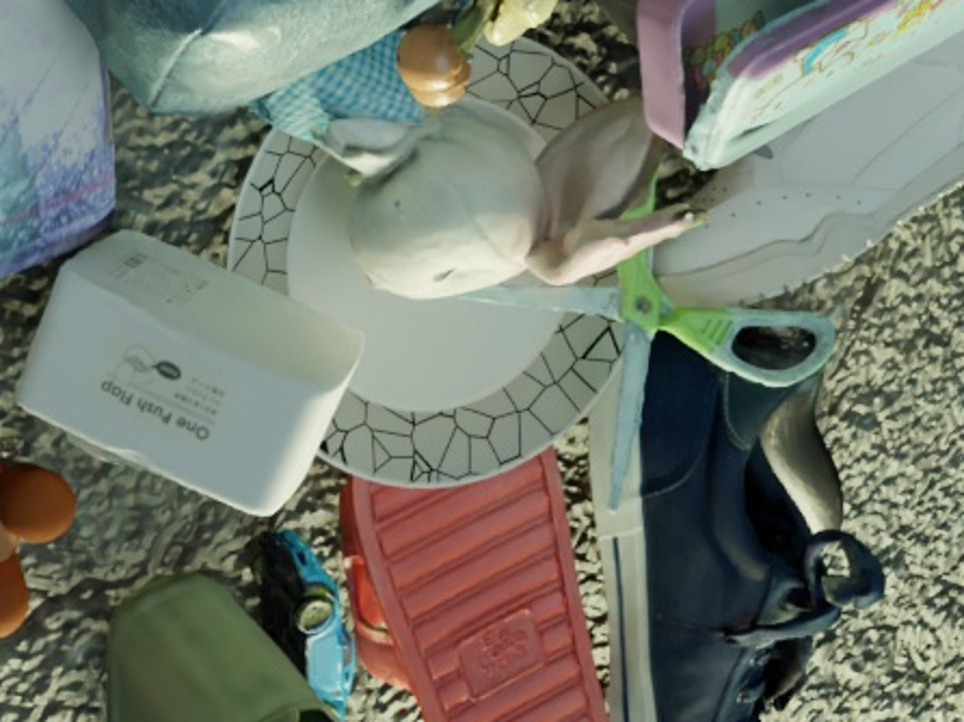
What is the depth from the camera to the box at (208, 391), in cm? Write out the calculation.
Edges: (43, 310), (325, 433)
Actual size parallel to the image plane ≈ 11.2 cm
Size in pixels = √((325 − 43)² + (433 − 310)²) = 308 px
Focal length ≈ 1980 px
Distance from the camera = focal length × actual size / size in pixels = 1980 × 11.2 / 308 = 72.0 cm
